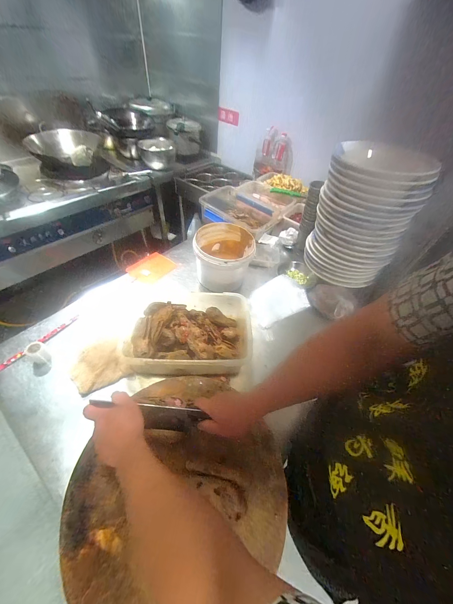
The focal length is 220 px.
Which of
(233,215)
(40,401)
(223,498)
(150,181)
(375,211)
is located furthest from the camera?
(150,181)

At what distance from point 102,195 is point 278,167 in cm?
117.5

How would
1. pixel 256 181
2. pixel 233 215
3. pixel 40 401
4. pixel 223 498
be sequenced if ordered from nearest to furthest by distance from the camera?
pixel 223 498
pixel 40 401
pixel 233 215
pixel 256 181

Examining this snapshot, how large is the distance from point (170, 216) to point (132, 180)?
43.1cm

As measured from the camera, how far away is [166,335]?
0.632m

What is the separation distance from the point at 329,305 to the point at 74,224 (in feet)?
4.580

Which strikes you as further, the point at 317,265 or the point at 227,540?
the point at 317,265

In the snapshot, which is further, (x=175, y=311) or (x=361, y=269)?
(x=361, y=269)

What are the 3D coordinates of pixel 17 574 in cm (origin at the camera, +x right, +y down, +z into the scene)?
(-76.9, 100.0, 81.2)

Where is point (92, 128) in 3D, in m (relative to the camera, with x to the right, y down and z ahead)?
(-0.924, -1.196, 1.524)

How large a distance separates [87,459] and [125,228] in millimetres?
1473

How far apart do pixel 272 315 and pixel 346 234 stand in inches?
14.12

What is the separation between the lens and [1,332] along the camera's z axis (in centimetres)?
145.4

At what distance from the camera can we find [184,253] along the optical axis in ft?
3.128

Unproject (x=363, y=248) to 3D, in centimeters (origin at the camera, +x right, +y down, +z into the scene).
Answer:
(45.1, -17.8, 73.0)

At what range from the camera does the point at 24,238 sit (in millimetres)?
1146

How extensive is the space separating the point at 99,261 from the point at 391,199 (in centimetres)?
168.7

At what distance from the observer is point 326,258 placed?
0.802 meters

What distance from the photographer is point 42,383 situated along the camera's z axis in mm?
581

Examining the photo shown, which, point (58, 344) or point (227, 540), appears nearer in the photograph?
point (227, 540)

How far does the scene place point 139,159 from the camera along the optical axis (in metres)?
1.538

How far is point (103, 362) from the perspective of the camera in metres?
0.599

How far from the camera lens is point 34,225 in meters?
1.126
